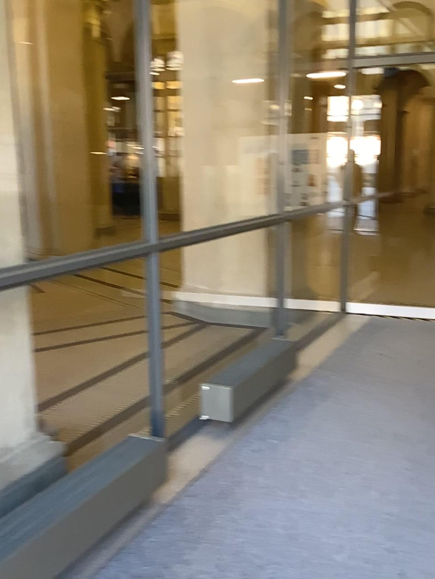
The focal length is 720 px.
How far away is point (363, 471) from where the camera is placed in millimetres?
3532

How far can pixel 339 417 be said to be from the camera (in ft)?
14.1

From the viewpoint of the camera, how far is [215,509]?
10.4 ft

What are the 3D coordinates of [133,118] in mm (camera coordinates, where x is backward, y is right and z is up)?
(-3507, -405, 834)

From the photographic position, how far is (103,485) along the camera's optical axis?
2.90 meters

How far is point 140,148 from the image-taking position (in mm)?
3473

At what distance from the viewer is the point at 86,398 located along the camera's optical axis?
15.3ft

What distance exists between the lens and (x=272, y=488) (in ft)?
11.1

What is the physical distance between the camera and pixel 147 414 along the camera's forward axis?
3573 mm

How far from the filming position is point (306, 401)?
4587 millimetres

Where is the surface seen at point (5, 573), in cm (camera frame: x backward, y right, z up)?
(-236, -70, -94)

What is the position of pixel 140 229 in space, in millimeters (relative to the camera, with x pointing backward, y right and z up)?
(-3526, -376, 295)
